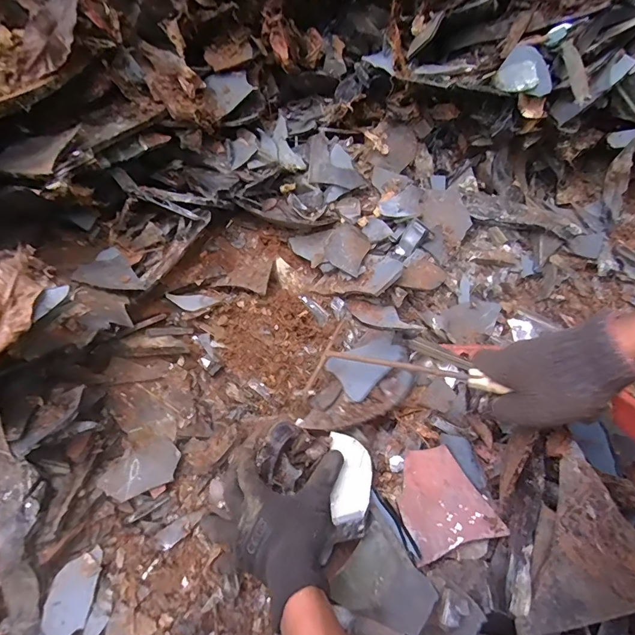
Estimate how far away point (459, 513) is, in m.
0.436
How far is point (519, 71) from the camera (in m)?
0.641
